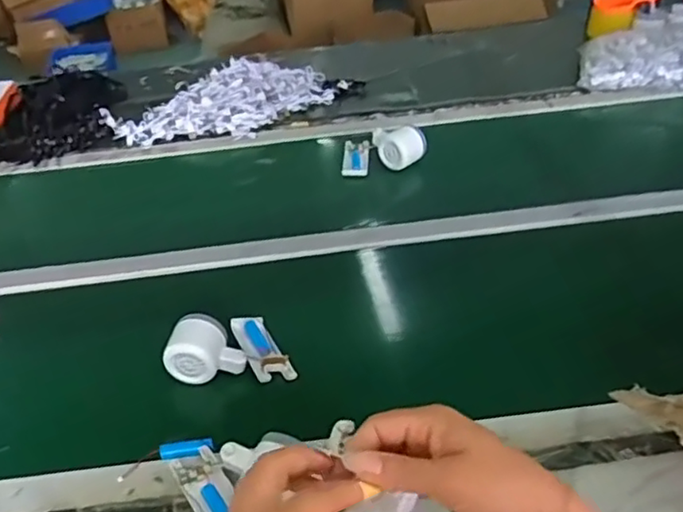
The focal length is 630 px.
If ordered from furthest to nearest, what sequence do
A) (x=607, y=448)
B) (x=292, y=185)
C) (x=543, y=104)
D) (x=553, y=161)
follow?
1. (x=553, y=161)
2. (x=543, y=104)
3. (x=292, y=185)
4. (x=607, y=448)

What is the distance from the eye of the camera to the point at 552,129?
154.2 cm

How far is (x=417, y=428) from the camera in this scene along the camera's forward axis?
382mm

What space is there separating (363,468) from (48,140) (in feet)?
3.17

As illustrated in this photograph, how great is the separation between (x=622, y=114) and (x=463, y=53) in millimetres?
363

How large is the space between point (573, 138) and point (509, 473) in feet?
4.30

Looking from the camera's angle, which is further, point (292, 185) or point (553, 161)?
point (553, 161)

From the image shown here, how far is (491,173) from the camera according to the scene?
1.70m

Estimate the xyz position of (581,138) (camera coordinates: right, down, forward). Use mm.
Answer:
(543, -265, 1524)

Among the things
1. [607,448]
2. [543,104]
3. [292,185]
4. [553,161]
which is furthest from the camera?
[553,161]

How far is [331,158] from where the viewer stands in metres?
0.99

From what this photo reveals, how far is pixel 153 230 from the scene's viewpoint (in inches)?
41.88

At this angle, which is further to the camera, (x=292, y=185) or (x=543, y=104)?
(x=543, y=104)

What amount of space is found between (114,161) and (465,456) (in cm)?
88.8

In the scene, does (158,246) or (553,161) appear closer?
(158,246)

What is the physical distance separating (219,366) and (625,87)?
0.92 m

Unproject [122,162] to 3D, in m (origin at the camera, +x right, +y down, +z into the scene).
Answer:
(-0.380, -0.163, 1.067)

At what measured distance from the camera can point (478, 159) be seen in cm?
169.3

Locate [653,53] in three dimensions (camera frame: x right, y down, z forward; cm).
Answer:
(52.7, -34.3, 116.3)

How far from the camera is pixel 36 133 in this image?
110.5cm

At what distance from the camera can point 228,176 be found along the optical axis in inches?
41.06

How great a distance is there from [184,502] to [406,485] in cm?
24.8

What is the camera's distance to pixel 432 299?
51.44 inches
